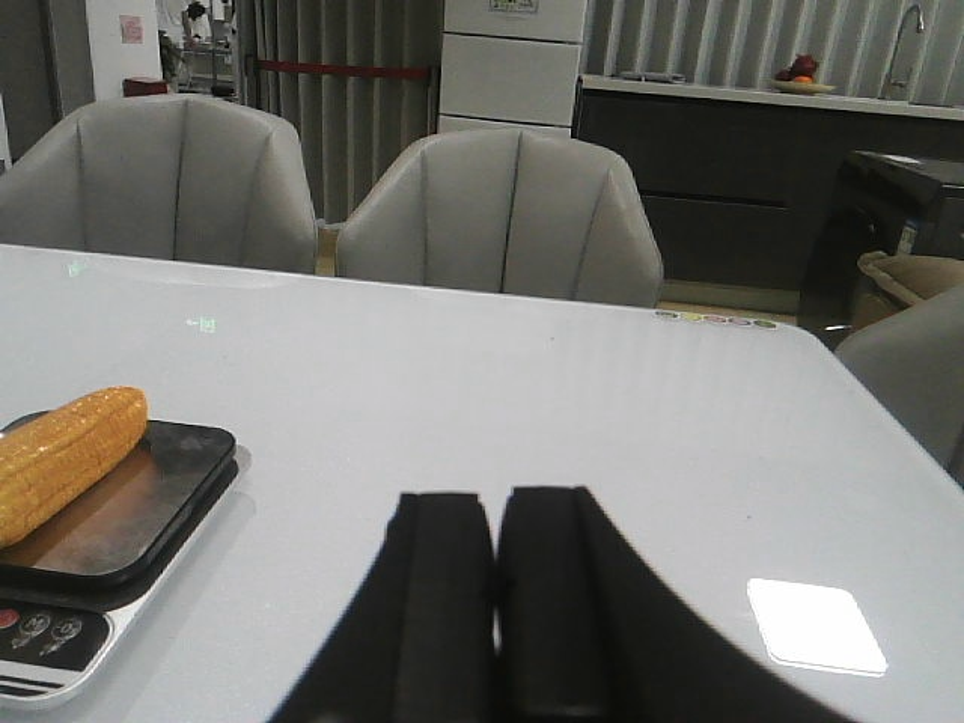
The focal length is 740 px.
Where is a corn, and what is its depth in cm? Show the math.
Location: (54, 455)
Edges: (35, 421), (85, 488)
Size in pixels = sqrt((85 - 35)**2 + (488 - 421)**2) = 84 px
Real size ~ 4.2 cm
Distance = focal length * real size / size in pixels = 740 * 4.2 / 84 = 37.0 cm
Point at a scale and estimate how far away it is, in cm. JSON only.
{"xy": [82, 576], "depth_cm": 33.5}
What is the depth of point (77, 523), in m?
0.366
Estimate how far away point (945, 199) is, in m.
1.558
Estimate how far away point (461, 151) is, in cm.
115.5
